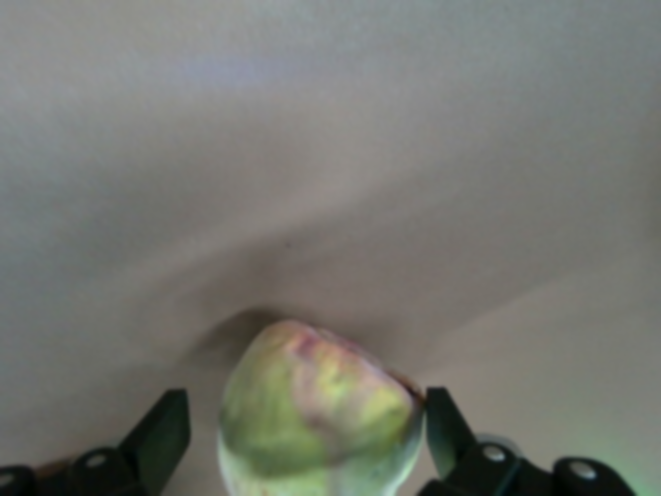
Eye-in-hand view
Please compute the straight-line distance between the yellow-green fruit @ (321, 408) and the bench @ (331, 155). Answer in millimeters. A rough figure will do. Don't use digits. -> ninety millimetres
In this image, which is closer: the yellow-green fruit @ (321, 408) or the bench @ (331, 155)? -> the yellow-green fruit
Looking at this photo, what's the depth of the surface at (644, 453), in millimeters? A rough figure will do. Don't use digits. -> two hundred seventy-seven millimetres
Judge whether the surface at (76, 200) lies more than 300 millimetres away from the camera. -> no
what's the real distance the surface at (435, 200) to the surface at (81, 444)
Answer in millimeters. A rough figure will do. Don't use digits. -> one hundred eighty-nine millimetres
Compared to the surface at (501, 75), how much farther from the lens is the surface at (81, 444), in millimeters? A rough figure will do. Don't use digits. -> twenty-four millimetres
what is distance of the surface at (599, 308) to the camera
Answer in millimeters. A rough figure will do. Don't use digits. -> two hundred thirteen millimetres
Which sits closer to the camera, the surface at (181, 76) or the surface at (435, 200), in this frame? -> the surface at (181, 76)
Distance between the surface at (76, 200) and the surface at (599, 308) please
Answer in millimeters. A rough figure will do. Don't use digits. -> two hundred fifty millimetres
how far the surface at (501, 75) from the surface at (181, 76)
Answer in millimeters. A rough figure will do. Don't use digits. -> one hundred eighteen millimetres
